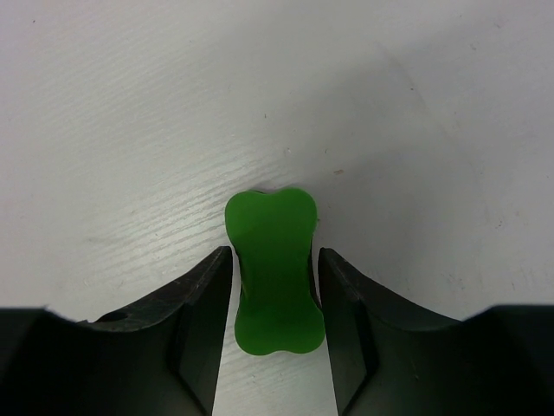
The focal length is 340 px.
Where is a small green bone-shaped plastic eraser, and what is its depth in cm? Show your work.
Location: (270, 225)
Endpoints: (269, 194), (279, 349)
Size in the image = √((279 − 269)² + (349 − 194)²) = 155 px
Actual size ≈ 6.6 cm
Depth = focal length × actual size / size in the image = 340 × 6.6 / 155 = 14.5 cm
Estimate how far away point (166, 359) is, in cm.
6.3
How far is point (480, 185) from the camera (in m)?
0.152
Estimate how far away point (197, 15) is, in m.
0.152
